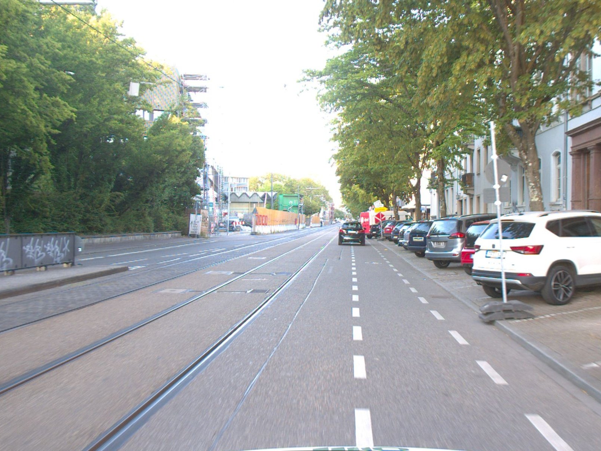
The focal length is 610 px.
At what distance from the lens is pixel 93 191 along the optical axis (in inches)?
1445

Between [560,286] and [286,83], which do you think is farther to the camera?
[286,83]

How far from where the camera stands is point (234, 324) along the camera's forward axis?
338 inches

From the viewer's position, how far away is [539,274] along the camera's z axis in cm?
1052

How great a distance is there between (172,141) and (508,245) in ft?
106

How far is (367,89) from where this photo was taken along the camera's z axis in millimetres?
30894

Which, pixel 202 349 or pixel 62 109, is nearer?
pixel 202 349

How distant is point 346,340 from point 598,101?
1819cm

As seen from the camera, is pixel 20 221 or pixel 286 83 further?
pixel 20 221

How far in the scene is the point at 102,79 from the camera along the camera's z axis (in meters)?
36.1

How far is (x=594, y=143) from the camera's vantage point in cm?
2159

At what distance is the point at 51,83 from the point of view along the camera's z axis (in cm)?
2977

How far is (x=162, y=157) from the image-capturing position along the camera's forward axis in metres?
40.1

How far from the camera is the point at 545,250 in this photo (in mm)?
10570

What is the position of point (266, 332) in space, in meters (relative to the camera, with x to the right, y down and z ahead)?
(-0.45, 1.34, 8.01)

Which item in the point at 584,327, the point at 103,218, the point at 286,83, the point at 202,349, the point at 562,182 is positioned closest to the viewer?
the point at 202,349

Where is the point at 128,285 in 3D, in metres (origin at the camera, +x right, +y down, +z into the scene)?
(-3.78, 1.26, 13.54)

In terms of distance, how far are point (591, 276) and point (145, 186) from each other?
35826 millimetres

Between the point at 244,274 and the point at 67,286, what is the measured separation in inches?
178

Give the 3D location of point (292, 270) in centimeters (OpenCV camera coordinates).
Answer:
(-23, 125, 1780)

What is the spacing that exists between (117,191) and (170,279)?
2454cm

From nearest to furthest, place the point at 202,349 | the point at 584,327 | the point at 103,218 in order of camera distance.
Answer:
the point at 202,349 → the point at 584,327 → the point at 103,218

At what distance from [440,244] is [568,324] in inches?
422
